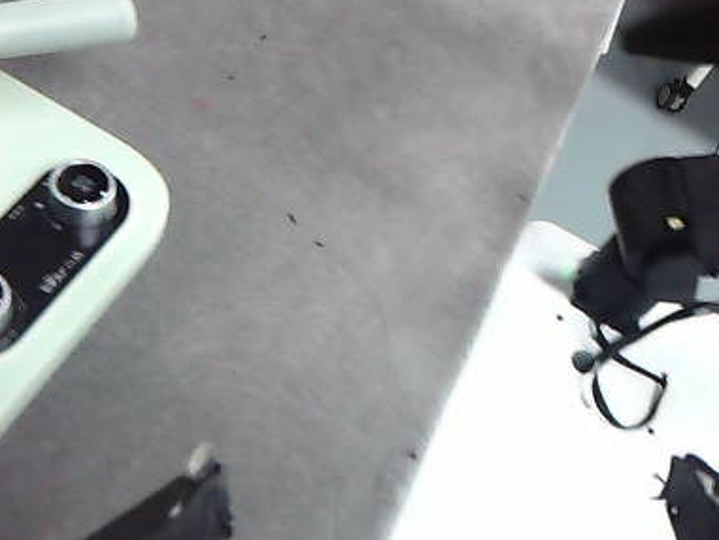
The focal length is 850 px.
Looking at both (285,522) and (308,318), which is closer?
(285,522)

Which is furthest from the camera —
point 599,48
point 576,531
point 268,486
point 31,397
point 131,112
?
point 599,48

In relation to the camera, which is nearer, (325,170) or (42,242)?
(42,242)

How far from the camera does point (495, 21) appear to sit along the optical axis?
77.8 centimetres

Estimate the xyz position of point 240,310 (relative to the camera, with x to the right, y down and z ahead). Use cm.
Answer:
(-7.5, 2.6, 55.7)

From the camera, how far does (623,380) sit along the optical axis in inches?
23.83

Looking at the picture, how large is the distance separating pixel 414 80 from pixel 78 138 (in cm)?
29.4

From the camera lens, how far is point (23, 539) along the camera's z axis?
456mm

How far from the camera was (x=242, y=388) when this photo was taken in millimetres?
530

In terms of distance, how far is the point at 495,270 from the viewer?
2.076 ft

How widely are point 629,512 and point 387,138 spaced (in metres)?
0.327

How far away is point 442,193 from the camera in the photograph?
65.6 centimetres

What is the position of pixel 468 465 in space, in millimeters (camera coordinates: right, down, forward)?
(70, 125, 543)

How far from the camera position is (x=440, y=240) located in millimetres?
633

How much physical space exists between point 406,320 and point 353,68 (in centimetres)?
22.6

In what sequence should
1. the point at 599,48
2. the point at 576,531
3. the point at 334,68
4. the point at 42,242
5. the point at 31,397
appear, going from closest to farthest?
the point at 31,397 → the point at 42,242 → the point at 576,531 → the point at 334,68 → the point at 599,48

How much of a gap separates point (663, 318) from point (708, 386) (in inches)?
2.63

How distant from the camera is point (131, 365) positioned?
0.518m

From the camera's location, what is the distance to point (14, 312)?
44.9 cm

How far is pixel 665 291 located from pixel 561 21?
0.349 metres

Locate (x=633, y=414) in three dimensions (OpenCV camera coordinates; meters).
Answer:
(0.194, 0.103, 0.593)

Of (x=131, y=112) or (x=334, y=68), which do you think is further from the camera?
(x=334, y=68)
